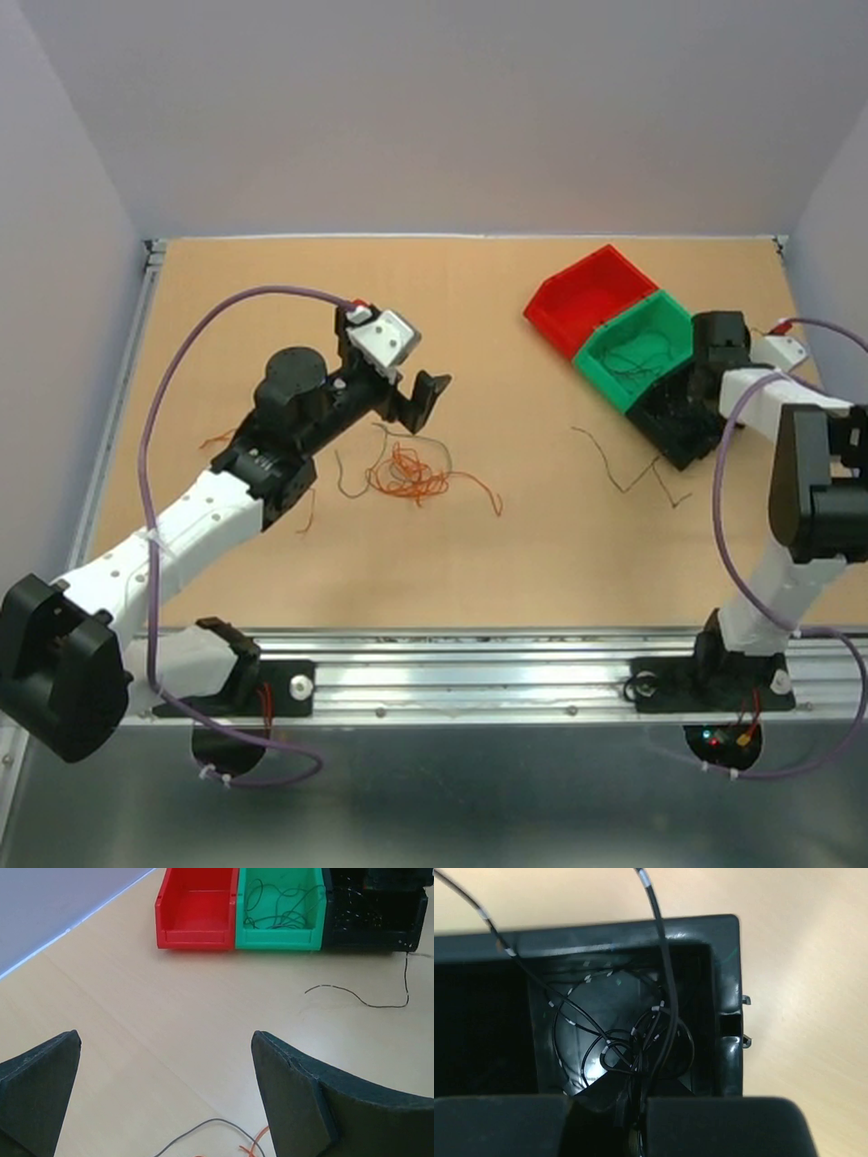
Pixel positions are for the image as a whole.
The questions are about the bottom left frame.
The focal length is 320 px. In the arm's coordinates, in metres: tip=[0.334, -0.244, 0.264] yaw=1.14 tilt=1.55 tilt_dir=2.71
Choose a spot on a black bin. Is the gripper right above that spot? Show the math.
Black bin: at (363, 938)
Spot straight below the gripper: (212, 1154)
Offset right in the image ≈ 0.230 m
Offset up in the image ≈ 0.251 m
Image right, in the arm's axes = (cos(yaw), sin(yaw)) = (cos(1.14), sin(1.14)) = (0.418, 0.909)
Image up, in the arm's axes = (-sin(yaw), cos(yaw)) = (-0.909, 0.418)
Move = offset right * image right + offset up * image up = 0.230 * (0.418, 0.909) + 0.251 * (-0.909, 0.418) = (-0.132, 0.314) m
Target = tip + move = (0.334, -0.244) + (-0.132, 0.314) = (0.202, 0.070) m
Distance to move = sqrt((-0.132)^2 + 0.314^2) = 0.341 m
Lined up (within 0.02 m)? 0.341 >= 0.02, so no
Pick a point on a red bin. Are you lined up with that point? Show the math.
Red bin: at (195, 937)
Spot straight below the gripper: (212, 1154)
Offset right in the image ≈ 0.002 m
Offset up in the image ≈ 0.293 m
Image right, in the arm's axes = (cos(yaw), sin(yaw)) = (cos(1.14), sin(1.14)) = (0.418, 0.909)
Image up, in the arm's axes = (-sin(yaw), cos(yaw)) = (-0.909, 0.418)
Move = offset right * image right + offset up * image up = 0.002 * (0.418, 0.909) + 0.293 * (-0.909, 0.418) = (-0.266, 0.124) m
Target = tip + move = (0.334, -0.244) + (-0.266, 0.124) = (0.068, -0.120) m
Distance to move = sqrt((-0.266)^2 + 0.124^2) = 0.293 m
Lined up (within 0.02 m)? 0.293 >= 0.02, so no
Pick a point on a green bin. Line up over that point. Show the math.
Green bin: at (277, 938)
Spot straight below the gripper: (212, 1154)
Offset right in the image ≈ 0.119 m
Offset up in the image ≈ 0.271 m
Image right, in the arm's axes = (cos(yaw), sin(yaw)) = (cos(1.14), sin(1.14)) = (0.418, 0.909)
Image up, in the arm's axes = (-sin(yaw), cos(yaw)) = (-0.909, 0.418)
Move = offset right * image right + offset up * image up = 0.119 * (0.418, 0.909) + 0.271 * (-0.909, 0.418) = (-0.197, 0.221) m
Target = tip + move = (0.334, -0.244) + (-0.197, 0.221) = (0.137, -0.023) m
Distance to move = sqrt((-0.197)^2 + 0.221^2) = 0.296 m
Lined up before the move (within 0.02 m)? 0.296 >= 0.02, so no
